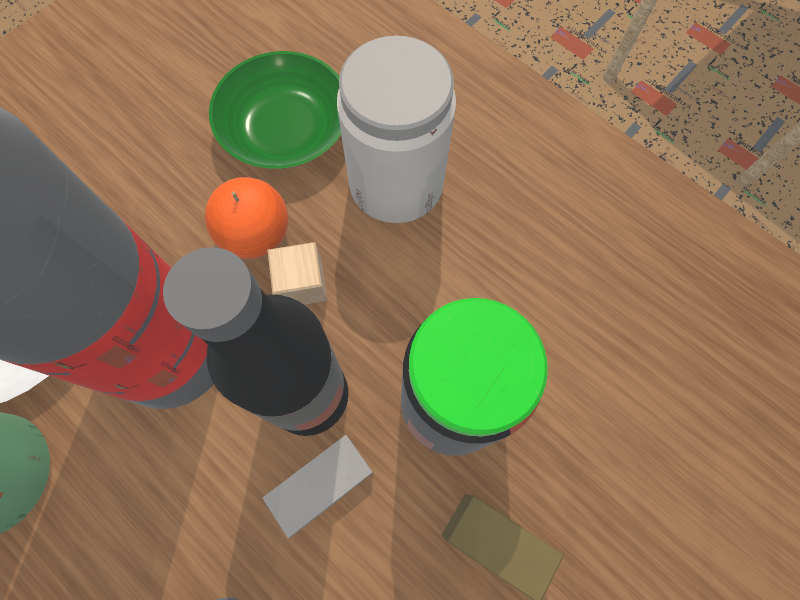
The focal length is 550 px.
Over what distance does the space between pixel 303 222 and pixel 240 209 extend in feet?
0.225

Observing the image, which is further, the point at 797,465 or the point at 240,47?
the point at 240,47

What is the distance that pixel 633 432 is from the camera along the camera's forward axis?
0.402 metres

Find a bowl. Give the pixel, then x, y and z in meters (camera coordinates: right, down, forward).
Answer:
(276, 110), at (-0.108, -0.166, 0.485)

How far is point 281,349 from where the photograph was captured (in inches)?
9.53

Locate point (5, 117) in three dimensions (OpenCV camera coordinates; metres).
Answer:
(-0.145, -0.067, 0.204)

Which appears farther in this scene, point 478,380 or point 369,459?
point 369,459

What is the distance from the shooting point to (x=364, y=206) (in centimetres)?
44.1

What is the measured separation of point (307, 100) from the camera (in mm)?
488

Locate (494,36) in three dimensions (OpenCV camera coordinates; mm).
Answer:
(228, -636, 1338)

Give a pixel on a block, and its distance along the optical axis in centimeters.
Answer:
[317, 486], 37.3 centimeters

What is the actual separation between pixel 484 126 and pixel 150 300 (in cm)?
32.2

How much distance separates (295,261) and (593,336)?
0.763ft

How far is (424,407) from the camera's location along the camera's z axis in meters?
0.276

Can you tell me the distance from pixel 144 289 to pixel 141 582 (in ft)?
0.711

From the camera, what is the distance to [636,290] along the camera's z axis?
438 millimetres

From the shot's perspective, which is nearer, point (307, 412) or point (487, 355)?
point (487, 355)

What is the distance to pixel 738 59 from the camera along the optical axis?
4.335ft

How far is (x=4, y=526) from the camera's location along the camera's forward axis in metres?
0.364
